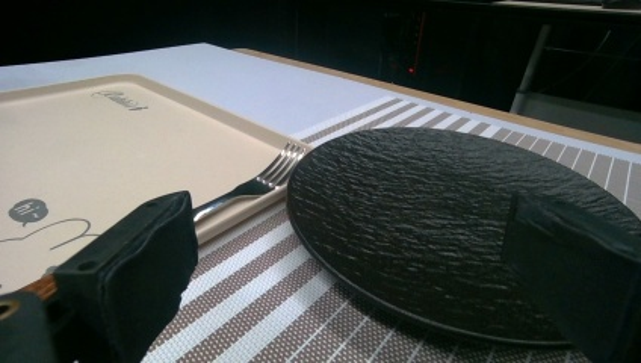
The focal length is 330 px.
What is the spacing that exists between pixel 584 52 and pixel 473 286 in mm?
1643

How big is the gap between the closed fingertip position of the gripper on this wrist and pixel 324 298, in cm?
7.5

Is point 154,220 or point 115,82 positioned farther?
point 115,82

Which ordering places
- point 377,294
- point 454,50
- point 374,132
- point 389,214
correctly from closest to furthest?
1. point 377,294
2. point 389,214
3. point 374,132
4. point 454,50

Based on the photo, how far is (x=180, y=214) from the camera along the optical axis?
0.080 m

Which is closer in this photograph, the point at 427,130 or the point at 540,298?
the point at 540,298

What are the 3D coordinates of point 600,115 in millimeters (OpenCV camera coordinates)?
(1130, -264, 1311)

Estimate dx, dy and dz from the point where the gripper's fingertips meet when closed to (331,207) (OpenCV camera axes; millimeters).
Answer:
(-1, 10, 93)

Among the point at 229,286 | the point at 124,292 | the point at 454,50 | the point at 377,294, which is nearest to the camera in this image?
the point at 124,292

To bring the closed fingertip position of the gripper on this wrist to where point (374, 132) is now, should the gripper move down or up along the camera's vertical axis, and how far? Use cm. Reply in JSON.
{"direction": "up", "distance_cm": 5.0}

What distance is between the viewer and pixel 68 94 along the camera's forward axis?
41.0 centimetres

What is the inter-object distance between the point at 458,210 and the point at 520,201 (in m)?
0.153

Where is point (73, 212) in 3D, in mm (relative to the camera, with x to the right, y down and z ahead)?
(-162, 21, 214)

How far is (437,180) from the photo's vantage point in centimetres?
24.9

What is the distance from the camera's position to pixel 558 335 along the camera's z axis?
129 millimetres

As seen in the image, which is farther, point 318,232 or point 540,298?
point 318,232

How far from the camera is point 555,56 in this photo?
1407 mm

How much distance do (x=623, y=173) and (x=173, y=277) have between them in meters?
0.366

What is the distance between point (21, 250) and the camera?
185mm

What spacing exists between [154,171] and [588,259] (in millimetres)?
271

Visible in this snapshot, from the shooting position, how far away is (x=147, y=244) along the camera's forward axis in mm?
68

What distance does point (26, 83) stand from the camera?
0.459 meters

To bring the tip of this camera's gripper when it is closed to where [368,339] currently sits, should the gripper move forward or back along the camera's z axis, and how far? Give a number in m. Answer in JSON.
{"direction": "forward", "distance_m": 0.035}

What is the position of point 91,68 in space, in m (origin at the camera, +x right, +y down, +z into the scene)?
(-0.374, -0.184, 0.534)

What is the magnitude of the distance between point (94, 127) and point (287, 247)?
10.28 inches

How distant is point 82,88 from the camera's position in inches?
16.74

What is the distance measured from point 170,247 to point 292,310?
0.323ft
